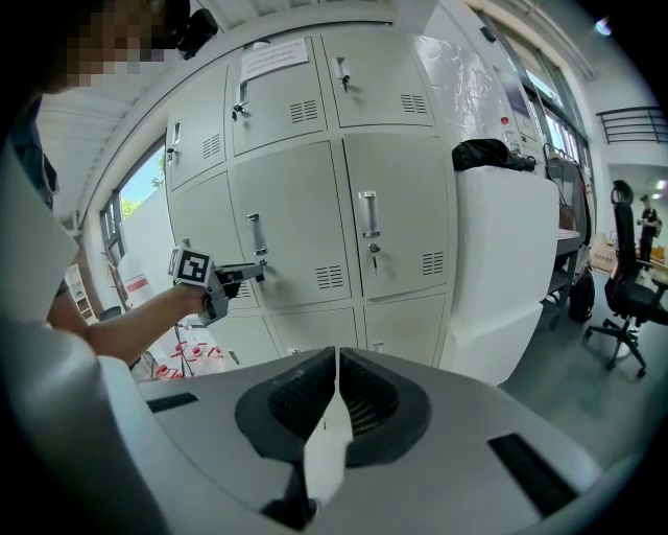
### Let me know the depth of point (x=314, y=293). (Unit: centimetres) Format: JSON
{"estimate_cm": 45}

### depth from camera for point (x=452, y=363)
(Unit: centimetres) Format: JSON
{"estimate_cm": 45}

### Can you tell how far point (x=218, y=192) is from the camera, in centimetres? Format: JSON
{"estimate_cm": 37}

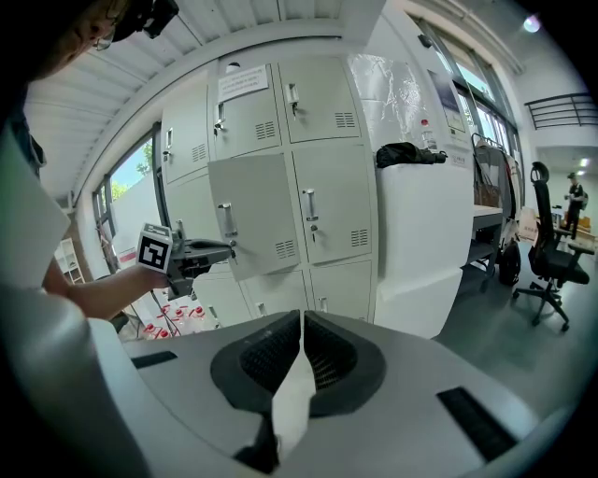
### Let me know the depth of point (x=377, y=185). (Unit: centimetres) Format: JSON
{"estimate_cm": 55}

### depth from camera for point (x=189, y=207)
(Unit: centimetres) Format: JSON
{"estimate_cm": 52}

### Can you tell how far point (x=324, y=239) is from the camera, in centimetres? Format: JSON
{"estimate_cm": 54}

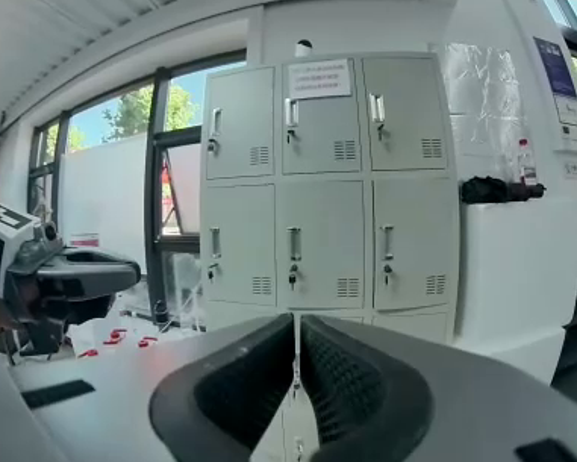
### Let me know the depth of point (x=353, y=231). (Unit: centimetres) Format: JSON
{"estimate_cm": 74}

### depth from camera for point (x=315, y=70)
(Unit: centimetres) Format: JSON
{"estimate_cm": 71}

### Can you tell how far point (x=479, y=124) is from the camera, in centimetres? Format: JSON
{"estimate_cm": 68}

